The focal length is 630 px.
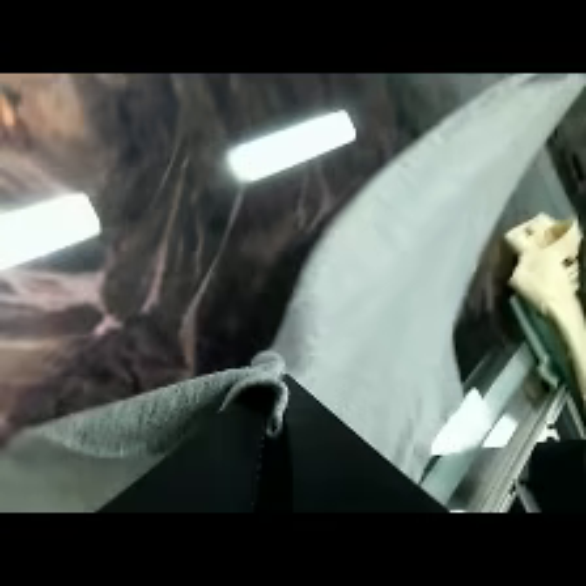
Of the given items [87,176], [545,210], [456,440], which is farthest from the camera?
[545,210]

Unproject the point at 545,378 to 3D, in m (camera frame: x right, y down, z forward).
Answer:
(0.407, 0.112, 0.939)

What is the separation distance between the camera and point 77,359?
0.47 metres

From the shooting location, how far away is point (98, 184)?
0.51m

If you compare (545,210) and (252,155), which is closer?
(252,155)

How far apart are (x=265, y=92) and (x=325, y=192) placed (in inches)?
4.87

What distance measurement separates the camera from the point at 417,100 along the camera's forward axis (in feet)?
2.86

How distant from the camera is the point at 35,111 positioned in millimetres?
489

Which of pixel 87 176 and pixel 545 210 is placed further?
pixel 545 210

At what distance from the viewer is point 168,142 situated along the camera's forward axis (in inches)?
22.39

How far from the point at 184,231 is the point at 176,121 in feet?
0.35

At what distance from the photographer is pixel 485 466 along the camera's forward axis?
777mm

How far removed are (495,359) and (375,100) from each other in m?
0.38

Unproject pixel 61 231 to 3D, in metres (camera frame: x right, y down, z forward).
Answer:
(-0.162, -0.055, 0.482)

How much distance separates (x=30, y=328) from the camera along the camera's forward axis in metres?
0.45

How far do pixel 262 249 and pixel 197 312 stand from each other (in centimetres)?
10.6

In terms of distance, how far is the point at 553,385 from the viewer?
944mm

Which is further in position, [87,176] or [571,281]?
[571,281]

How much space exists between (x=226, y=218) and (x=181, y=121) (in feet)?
0.32

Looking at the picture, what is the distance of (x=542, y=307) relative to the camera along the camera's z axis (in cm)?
90.4

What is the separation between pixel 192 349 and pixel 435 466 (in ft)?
1.09

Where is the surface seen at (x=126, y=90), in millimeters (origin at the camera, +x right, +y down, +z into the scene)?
(-128, -187, 550)

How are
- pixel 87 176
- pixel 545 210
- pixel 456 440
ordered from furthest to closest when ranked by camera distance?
pixel 545 210 > pixel 456 440 > pixel 87 176
